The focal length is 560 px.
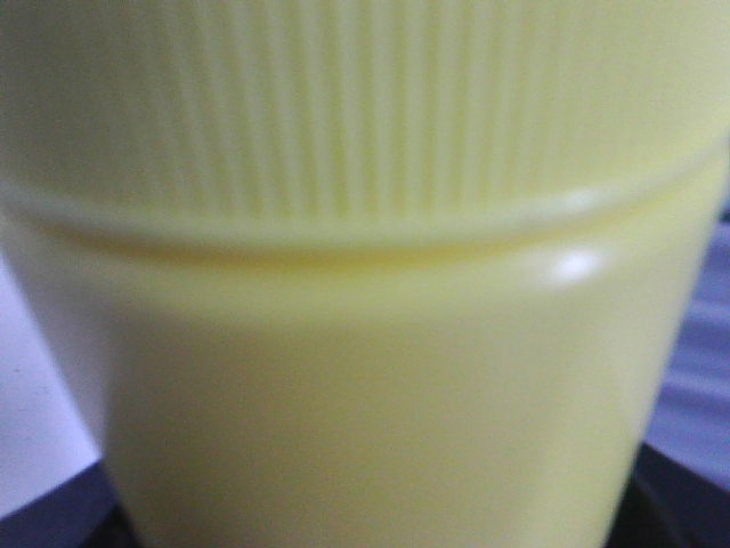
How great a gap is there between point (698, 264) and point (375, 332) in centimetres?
3.7

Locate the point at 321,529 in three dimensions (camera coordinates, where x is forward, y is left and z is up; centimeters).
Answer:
(4.1, 0.3, -1.9)

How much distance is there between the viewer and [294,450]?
0.040m

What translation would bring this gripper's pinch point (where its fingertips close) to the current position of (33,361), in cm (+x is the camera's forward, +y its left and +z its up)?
(12.0, 14.0, -1.0)

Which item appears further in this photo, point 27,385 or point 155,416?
point 27,385

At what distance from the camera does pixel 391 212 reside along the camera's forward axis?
0.131ft

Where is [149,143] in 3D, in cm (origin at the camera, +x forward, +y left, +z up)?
(3.7, 1.4, 0.8)

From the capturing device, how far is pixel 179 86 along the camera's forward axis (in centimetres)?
3.6

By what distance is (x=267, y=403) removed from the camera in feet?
0.129

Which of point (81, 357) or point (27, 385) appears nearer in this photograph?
point (81, 357)

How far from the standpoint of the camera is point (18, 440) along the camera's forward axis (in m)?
0.236

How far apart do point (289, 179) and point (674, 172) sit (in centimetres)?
3.3

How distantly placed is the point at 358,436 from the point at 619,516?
43 millimetres

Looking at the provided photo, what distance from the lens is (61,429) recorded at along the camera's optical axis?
252 mm

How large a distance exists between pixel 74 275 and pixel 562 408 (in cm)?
3.9

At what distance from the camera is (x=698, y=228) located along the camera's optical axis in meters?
0.053

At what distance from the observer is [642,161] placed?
0.045 m

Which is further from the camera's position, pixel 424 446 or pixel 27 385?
pixel 27 385

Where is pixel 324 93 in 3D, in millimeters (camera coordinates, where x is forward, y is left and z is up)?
(36, 2, 11)

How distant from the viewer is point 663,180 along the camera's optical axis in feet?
0.156

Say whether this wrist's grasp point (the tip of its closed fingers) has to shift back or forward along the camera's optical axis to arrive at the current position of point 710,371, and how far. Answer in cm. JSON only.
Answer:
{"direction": "forward", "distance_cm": 68.5}

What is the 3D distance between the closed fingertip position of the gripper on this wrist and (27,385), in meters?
0.186

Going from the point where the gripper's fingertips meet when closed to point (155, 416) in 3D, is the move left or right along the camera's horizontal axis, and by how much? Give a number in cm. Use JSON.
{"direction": "left", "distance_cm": 1.8}

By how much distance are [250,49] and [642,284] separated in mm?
37

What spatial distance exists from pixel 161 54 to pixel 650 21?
33 millimetres
